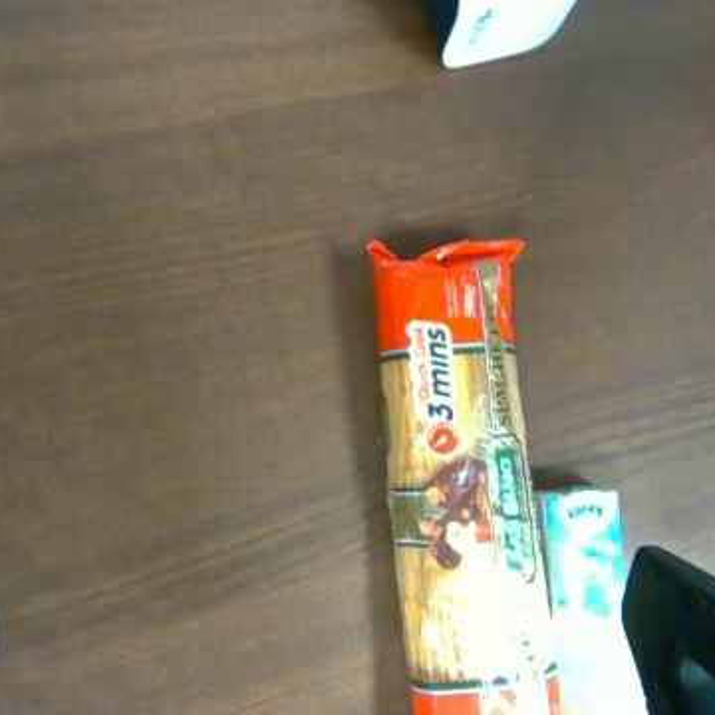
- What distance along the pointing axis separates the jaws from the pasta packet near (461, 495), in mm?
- About 213 millimetres.
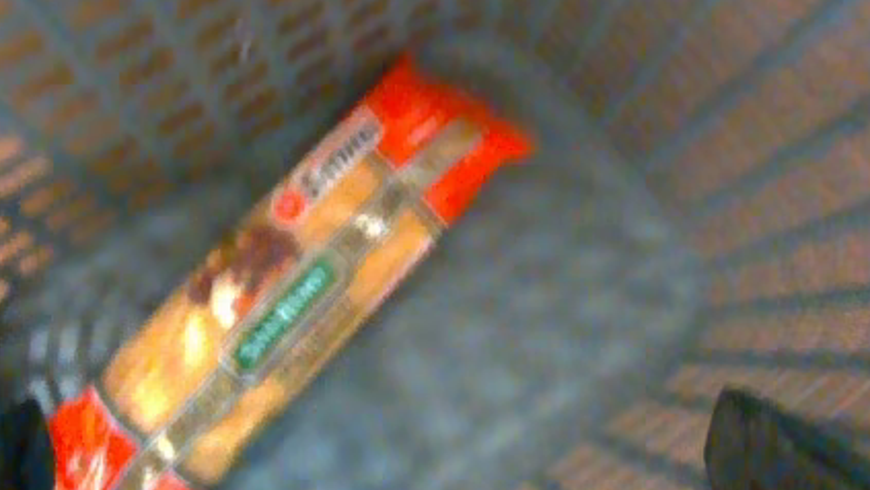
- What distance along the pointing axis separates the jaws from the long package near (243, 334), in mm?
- About 208 millimetres.
